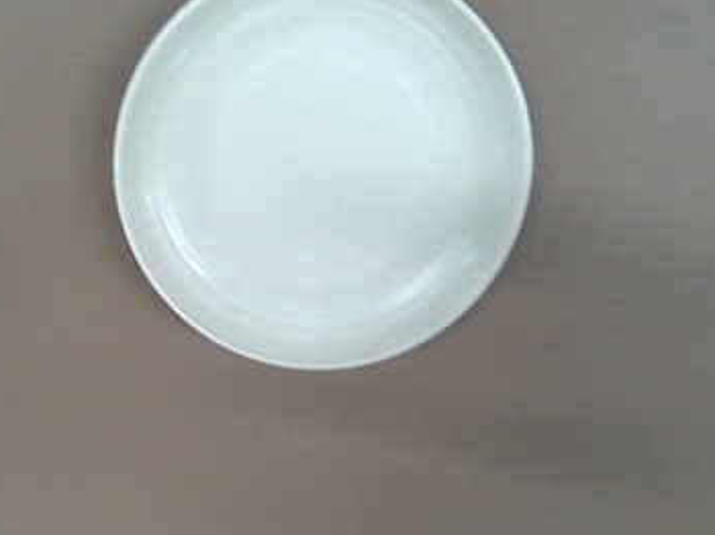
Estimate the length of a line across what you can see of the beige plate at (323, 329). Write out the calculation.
Physical size ≈ 19.8 cm
Edges: (113, 160), (532, 160)
Size in the image = 532 − 113 = 419 px
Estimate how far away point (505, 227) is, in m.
0.386
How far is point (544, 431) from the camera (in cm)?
45.8
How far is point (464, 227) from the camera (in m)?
0.397
